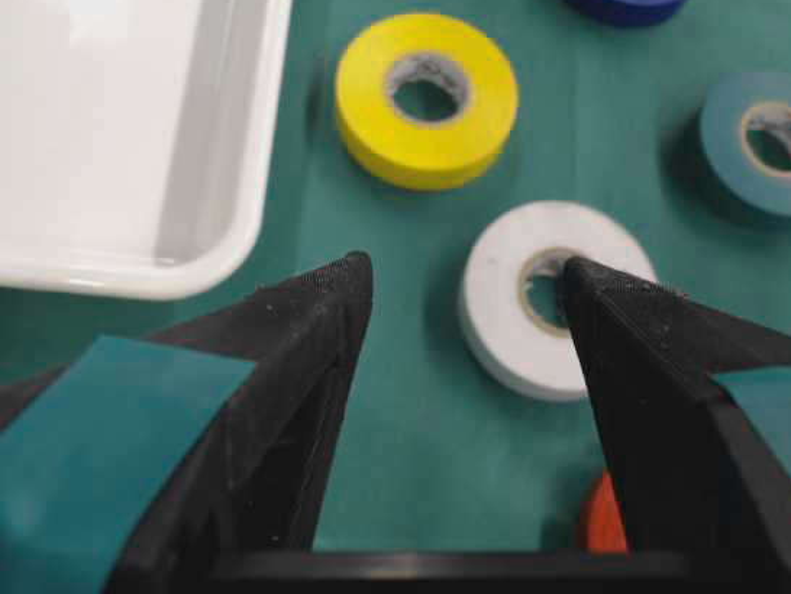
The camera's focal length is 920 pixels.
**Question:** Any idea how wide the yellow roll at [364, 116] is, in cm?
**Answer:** around 6.7 cm

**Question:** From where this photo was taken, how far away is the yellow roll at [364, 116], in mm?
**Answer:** around 334 mm

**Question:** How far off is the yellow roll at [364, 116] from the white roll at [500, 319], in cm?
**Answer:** around 8.9 cm

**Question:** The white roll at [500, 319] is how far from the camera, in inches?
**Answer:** around 12.3 in

